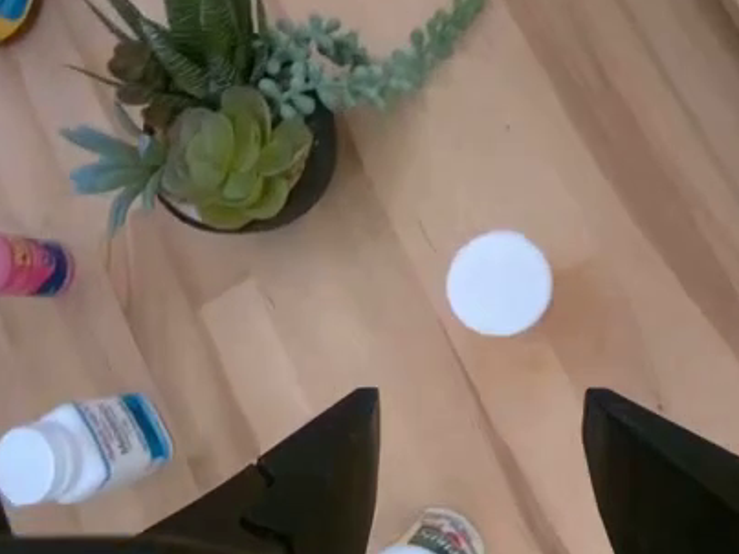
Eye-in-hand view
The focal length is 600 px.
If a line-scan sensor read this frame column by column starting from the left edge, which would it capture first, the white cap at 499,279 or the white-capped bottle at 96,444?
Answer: the white-capped bottle
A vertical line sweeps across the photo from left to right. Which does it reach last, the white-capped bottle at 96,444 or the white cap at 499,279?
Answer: the white cap
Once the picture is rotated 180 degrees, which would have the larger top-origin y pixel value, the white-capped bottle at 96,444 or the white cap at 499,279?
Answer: the white cap
